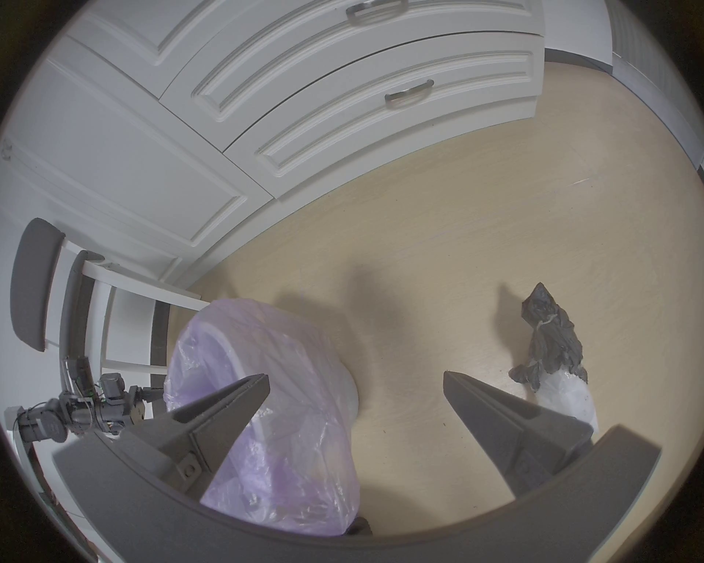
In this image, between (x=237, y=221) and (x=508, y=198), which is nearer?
(x=508, y=198)

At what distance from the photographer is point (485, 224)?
0.305 m

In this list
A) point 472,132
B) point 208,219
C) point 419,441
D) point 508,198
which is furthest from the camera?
point 208,219

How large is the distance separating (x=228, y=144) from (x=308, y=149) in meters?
0.175

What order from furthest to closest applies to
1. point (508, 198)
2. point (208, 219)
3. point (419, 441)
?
1. point (208, 219)
2. point (508, 198)
3. point (419, 441)

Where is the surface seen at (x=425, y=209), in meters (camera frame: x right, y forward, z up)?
(0.155, 0.368, 0.152)

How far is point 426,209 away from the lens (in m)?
0.366

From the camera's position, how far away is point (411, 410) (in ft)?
0.887

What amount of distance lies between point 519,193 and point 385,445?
0.544m

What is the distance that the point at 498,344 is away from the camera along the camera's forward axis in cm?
24.5

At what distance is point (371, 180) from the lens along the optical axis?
1.487ft

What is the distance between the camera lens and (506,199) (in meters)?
0.298

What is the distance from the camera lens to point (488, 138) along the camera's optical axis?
1.141 ft

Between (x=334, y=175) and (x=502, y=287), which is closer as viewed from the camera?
(x=502, y=287)

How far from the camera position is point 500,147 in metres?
0.328

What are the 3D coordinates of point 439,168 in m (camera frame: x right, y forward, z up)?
(0.205, 0.383, 0.266)

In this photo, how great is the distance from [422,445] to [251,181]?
648 millimetres

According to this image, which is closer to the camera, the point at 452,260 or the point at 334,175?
the point at 452,260

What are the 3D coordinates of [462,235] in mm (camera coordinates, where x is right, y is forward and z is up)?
(207, 320, 86)

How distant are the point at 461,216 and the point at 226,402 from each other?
1.372 ft

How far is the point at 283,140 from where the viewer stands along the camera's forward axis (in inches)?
13.13

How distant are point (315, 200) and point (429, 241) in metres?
0.343

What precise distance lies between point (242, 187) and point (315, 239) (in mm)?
232
